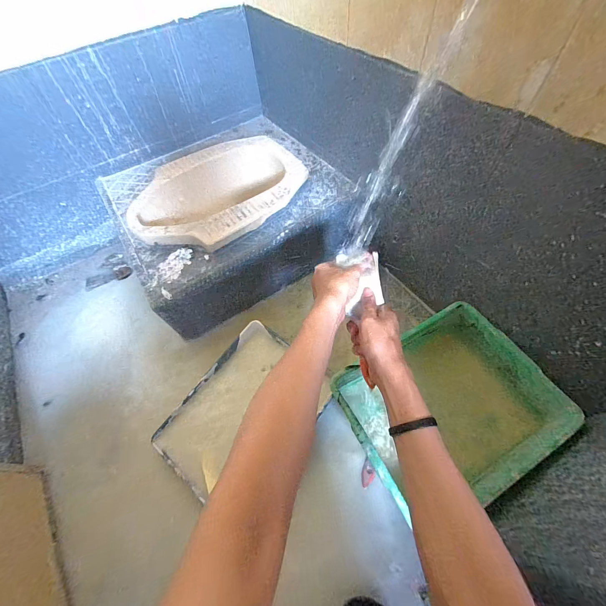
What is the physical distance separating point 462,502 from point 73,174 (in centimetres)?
123.9

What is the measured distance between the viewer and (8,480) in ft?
1.829

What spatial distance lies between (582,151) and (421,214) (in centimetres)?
30.0

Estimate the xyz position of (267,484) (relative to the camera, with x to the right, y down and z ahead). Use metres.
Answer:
(-0.028, 0.142, 0.221)

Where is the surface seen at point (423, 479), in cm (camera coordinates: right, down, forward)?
(13.2, 19.3, 30.9)

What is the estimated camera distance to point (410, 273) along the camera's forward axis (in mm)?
792

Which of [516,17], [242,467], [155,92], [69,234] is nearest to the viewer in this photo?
[242,467]

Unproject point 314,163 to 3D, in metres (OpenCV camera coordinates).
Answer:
(0.036, -0.432, 0.875)

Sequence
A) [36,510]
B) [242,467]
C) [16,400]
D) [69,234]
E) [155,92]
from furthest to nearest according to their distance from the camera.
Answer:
[69,234], [155,92], [16,400], [36,510], [242,467]

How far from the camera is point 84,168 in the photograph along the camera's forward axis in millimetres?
903

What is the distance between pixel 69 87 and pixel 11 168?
0.304 m

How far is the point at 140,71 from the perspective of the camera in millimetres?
801

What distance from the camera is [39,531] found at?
1.776 feet

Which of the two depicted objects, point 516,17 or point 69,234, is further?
point 69,234

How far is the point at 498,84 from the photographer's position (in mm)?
410

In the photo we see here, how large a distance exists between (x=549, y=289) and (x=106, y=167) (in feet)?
4.057

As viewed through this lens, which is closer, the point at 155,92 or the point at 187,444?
the point at 187,444

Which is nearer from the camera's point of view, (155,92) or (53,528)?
(53,528)

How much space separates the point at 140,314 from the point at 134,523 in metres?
0.524

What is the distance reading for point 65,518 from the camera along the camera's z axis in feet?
1.916

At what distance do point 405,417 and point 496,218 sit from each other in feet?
1.373

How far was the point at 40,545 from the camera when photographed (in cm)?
52.6

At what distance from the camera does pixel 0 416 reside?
2.228 ft
